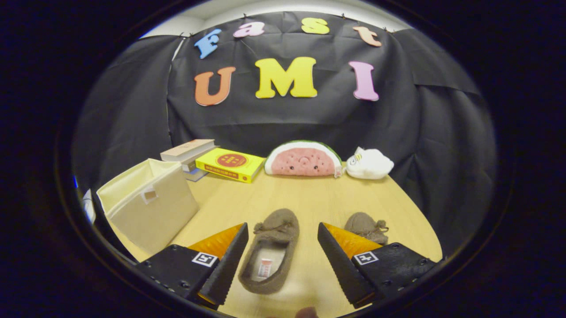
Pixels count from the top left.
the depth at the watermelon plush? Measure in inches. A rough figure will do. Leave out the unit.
21

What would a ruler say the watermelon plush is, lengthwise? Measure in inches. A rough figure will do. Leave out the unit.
11

